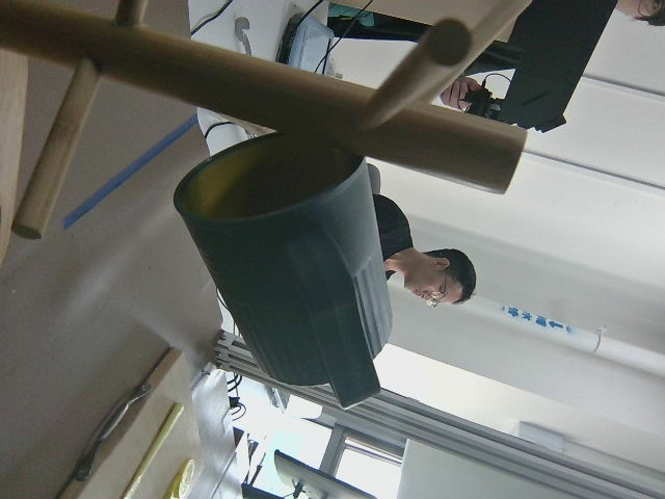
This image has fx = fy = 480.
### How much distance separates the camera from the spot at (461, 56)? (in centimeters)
about 12 centimeters

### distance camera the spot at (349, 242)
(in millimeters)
about 191 millimeters

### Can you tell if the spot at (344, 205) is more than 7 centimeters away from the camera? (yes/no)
yes

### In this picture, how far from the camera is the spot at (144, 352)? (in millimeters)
about 559 millimeters

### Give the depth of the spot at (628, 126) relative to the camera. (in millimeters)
about 2180 millimeters

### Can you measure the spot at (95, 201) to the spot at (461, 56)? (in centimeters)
about 36 centimeters

